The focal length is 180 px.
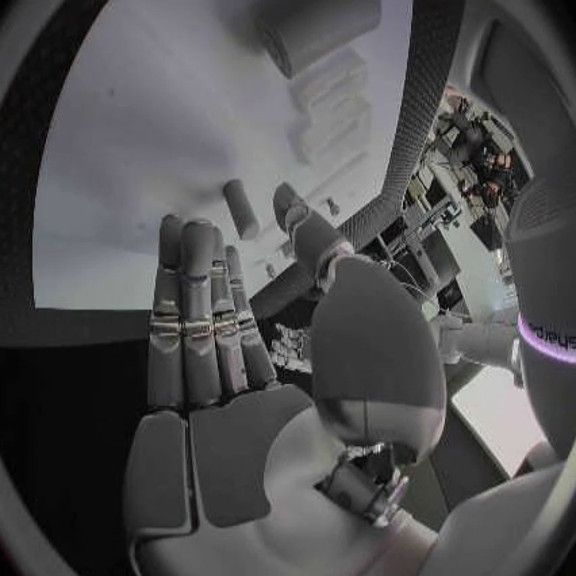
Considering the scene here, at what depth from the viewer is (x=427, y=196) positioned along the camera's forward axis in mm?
1245

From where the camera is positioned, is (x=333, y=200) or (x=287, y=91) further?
(x=333, y=200)

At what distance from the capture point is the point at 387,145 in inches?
7.99

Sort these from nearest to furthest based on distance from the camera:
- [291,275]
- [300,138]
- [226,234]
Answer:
[300,138] → [226,234] → [291,275]

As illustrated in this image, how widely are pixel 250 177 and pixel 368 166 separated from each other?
181 mm

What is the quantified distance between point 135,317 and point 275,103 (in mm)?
276

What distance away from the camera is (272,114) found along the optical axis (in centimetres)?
10.6

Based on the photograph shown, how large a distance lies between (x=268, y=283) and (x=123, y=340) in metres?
0.316

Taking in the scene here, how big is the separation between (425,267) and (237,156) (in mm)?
1405

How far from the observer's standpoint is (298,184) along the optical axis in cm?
18.6

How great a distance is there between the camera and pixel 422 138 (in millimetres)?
235

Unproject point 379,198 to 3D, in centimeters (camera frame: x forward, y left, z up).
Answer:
(36.1, -20.7, 16.1)

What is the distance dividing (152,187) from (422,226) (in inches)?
60.49

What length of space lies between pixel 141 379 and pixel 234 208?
12.88 inches

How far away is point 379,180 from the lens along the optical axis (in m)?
0.283

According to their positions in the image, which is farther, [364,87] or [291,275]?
[291,275]

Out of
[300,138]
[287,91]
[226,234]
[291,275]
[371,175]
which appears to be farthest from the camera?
[291,275]

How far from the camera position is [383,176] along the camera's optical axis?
10.91 inches

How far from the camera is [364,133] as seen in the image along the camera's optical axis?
155mm

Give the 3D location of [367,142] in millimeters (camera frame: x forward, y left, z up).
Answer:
(168, -90, 131)

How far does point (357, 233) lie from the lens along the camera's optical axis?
0.492 m

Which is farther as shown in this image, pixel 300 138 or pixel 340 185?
pixel 340 185

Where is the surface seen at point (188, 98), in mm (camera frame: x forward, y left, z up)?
(68, 54, 83)
